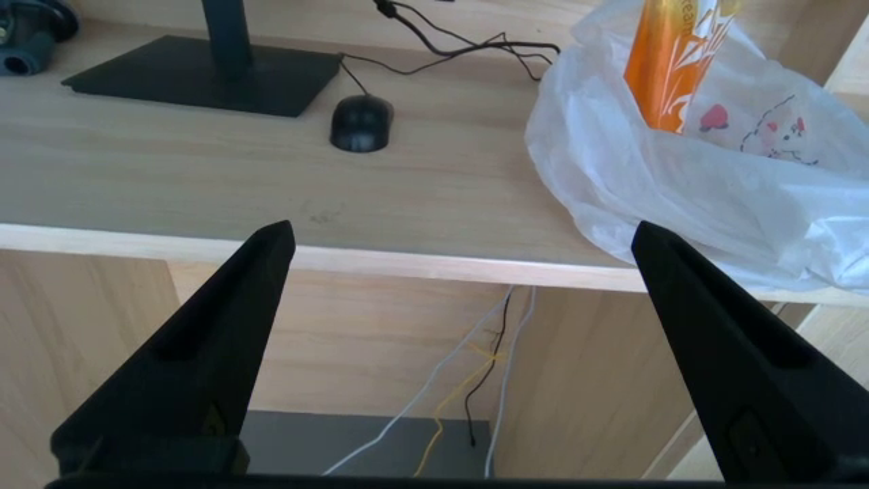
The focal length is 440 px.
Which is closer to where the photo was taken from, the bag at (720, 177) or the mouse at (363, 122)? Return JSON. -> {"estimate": "bag"}
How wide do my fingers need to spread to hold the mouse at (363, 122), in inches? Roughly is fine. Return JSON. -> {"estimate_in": 2}
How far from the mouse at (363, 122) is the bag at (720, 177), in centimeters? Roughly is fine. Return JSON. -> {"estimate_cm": 26}
